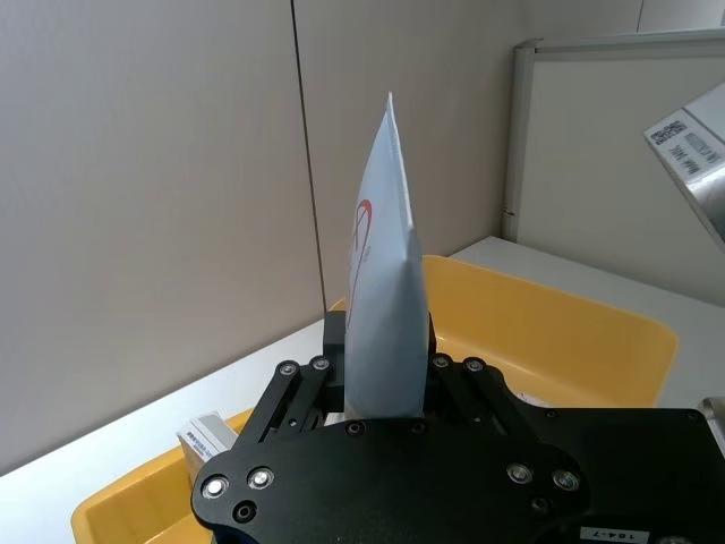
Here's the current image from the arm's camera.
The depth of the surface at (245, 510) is 10.8 cm.
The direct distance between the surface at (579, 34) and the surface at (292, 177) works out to 76.0 cm.
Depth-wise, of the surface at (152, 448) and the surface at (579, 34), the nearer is the surface at (152, 448).
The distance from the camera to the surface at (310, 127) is 58.8 cm.
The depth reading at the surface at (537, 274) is 82.8 cm.
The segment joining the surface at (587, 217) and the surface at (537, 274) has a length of 13.8 cm.
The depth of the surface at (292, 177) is 59.3 cm.
